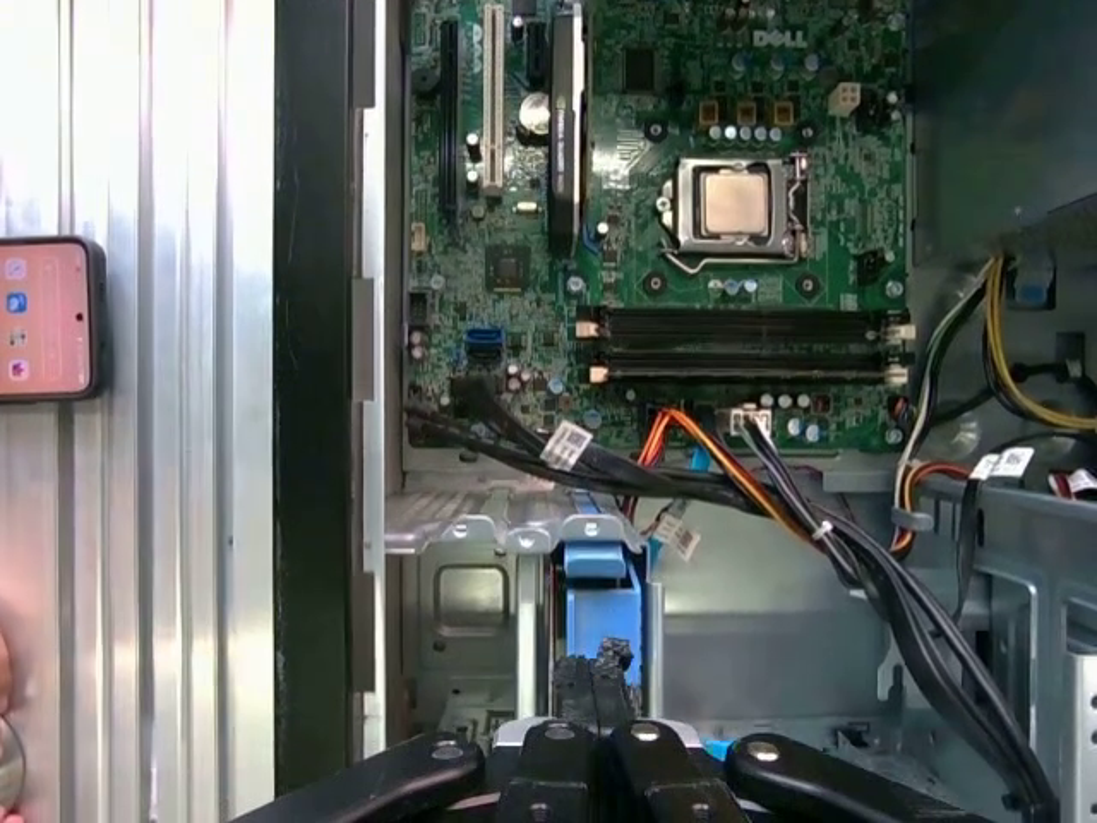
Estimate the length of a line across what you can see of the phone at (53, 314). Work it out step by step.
True span ≈ 7.9 cm
Edges: (53, 237), (53, 400)
Apparent span = 400 - 237 = 163 px
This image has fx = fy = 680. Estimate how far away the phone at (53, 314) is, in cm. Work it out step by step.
Distance from the camera = focal length * true span / apparent span = 680 * 7.9 / 163 = 33.0 cm
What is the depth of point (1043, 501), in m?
0.237
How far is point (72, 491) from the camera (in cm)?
34.0
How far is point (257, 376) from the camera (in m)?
0.343
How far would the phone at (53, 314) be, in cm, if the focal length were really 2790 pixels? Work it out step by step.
Distance from the camera = focal length * true span / apparent span = 2790 * 7.9 / 163 = 135.2 cm
